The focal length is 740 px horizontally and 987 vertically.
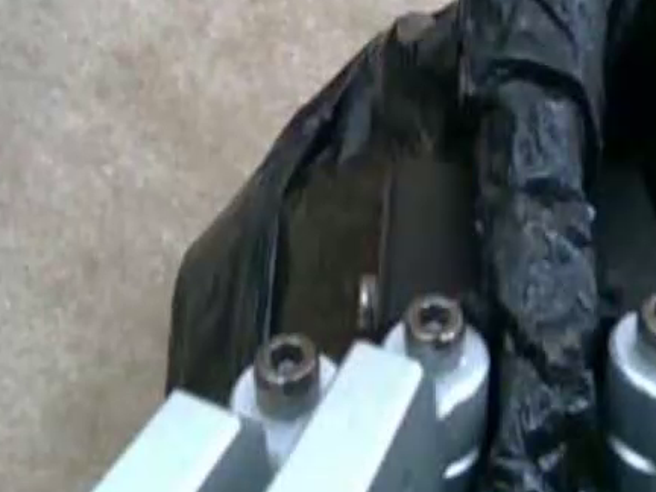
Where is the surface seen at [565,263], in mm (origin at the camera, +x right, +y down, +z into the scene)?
(30, 2, 92)

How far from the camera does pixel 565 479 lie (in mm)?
85

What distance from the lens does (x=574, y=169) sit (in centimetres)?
9.8

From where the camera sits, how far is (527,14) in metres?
0.11

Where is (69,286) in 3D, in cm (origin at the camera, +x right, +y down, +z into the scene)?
(-14.5, 1.6, 45.5)

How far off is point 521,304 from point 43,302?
398 millimetres

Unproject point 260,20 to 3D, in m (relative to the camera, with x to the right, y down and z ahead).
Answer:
(-0.052, -0.137, 0.604)

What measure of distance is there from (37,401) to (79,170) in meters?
0.12

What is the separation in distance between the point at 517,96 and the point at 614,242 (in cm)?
2.0

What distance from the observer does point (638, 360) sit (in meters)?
0.08

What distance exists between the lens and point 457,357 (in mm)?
88

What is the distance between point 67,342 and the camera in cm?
44.1

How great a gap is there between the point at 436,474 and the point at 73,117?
0.46 m

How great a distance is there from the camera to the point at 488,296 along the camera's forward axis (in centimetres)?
9.5

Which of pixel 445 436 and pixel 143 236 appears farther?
pixel 143 236

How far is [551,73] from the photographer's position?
102 mm

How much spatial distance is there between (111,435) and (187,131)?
171mm

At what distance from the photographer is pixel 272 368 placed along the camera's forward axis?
89 millimetres
